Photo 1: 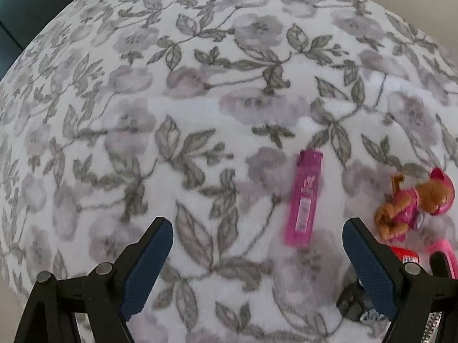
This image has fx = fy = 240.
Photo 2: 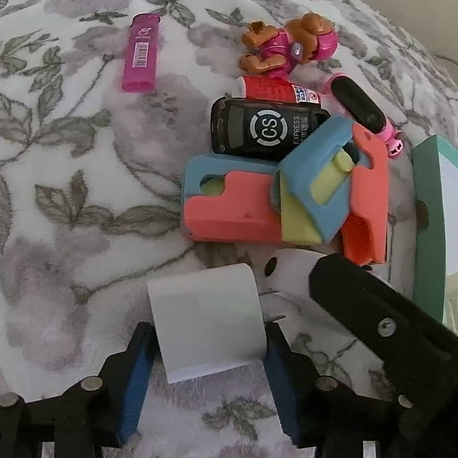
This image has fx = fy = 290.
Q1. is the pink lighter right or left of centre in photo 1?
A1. right

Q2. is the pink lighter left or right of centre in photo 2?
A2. left

